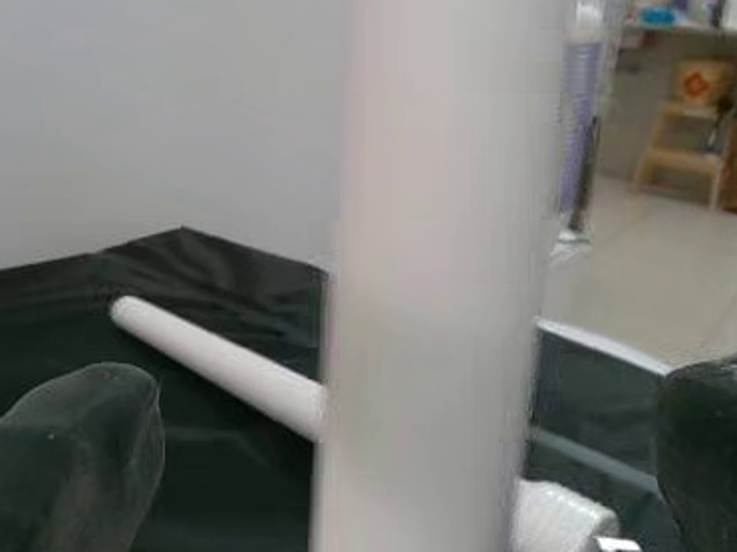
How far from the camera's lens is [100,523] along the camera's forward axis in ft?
0.247

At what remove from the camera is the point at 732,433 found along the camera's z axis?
0.084 metres

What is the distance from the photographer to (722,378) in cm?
9.6

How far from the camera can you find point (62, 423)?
2.98 inches

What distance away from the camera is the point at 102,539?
0.250ft

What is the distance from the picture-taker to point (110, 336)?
650 mm

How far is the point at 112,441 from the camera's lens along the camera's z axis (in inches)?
3.12

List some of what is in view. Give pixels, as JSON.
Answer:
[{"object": "upright leg", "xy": [449, 278]}]

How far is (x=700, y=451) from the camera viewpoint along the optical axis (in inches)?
3.49
